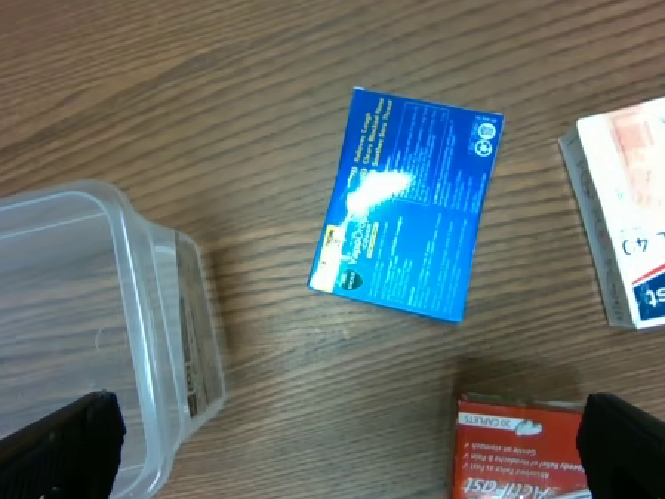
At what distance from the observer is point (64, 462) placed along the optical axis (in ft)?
0.259

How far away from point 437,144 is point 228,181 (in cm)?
12.8

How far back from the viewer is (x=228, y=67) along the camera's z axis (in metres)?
0.304

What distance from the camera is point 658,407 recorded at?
0.825ft

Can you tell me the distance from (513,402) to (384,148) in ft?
0.490

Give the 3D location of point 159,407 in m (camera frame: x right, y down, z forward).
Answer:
(-0.066, 0.061, 0.186)

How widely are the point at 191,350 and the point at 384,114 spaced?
0.511ft

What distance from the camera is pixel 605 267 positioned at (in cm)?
24.7

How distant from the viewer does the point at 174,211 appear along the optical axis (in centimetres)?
30.2

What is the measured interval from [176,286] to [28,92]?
0.203 meters

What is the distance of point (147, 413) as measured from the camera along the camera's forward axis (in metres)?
0.183

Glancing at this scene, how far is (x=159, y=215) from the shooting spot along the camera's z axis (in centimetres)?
30.3

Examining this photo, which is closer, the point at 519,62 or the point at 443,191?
the point at 443,191

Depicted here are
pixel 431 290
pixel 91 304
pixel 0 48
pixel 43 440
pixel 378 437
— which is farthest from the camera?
pixel 0 48

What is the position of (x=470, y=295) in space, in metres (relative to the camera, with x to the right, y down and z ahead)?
(0.078, 0.026, 0.270)

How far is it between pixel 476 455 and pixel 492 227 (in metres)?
0.122

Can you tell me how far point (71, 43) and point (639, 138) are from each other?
1.142ft

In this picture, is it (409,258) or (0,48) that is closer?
(409,258)

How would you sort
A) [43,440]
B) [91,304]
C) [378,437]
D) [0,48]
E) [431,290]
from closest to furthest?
[43,440], [431,290], [378,437], [91,304], [0,48]

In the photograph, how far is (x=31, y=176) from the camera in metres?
0.317

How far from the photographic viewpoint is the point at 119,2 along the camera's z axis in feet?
1.047

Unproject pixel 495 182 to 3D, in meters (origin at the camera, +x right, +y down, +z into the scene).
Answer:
(0.094, -0.038, 0.274)

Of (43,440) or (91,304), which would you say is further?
(91,304)
